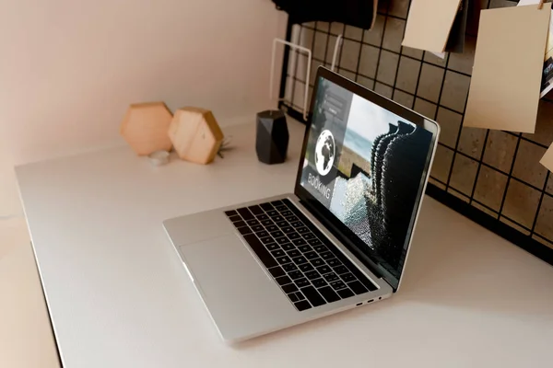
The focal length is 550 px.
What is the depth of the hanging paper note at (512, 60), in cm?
86.2
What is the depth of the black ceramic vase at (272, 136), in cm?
120.8
